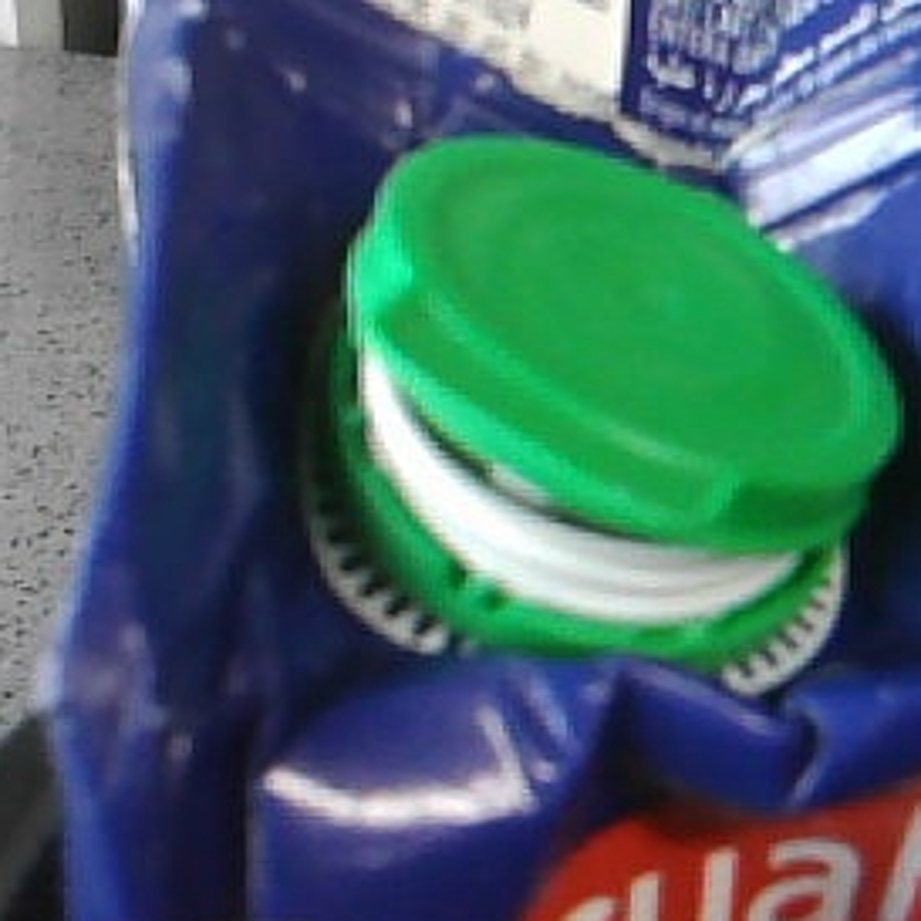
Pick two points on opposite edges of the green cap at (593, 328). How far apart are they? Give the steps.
Physical size: about 2.7 cm
Edges: (375, 214), (871, 475)
Size in the image = sqrt((871 - 375)^2 + (475 - 214)^2) = 560 px
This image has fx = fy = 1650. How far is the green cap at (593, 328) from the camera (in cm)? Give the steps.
Depth = focal length * physical size / size in the image = 1650 * 2.7 / 560 = 8.0 cm
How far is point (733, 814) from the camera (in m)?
0.076
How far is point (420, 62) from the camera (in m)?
0.097
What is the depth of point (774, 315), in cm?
8.7
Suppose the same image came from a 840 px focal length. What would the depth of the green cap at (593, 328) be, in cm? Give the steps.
Depth = focal length * physical size / size in the image = 840 * 2.7 / 560 = 4.0 cm
